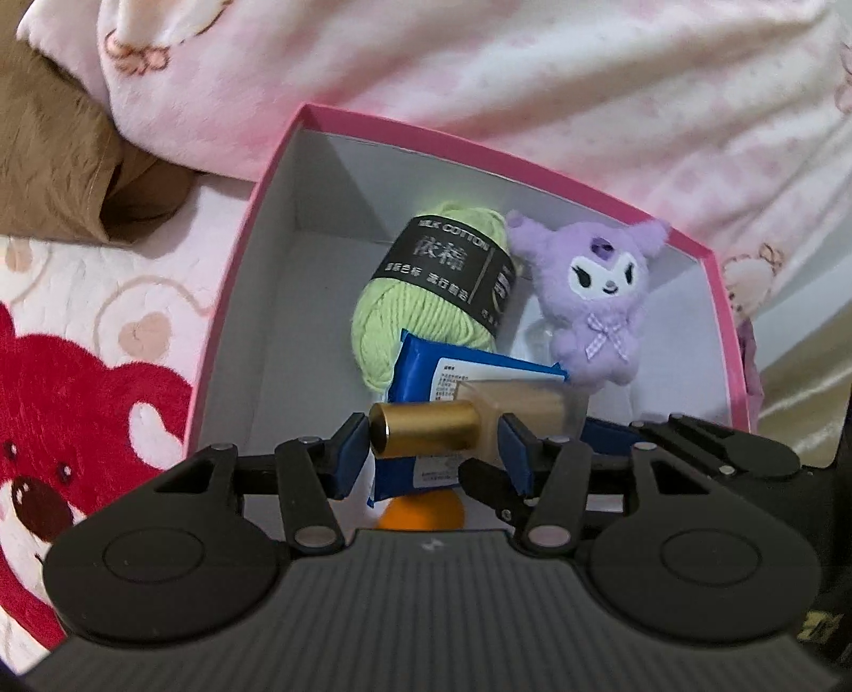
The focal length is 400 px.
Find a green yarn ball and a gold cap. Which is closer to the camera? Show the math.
Green yarn ball: at (426, 299), depth ≈ 18.5 cm
Gold cap: at (426, 435), depth ≈ 15.1 cm
Compare the depths: 15.1 < 18.5
Closer: gold cap
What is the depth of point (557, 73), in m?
0.17
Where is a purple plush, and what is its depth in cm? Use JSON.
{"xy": [598, 299], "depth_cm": 20.4}
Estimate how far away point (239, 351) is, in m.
0.15
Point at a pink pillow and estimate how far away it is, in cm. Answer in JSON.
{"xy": [478, 69], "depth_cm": 17.1}
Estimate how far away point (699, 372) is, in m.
0.23
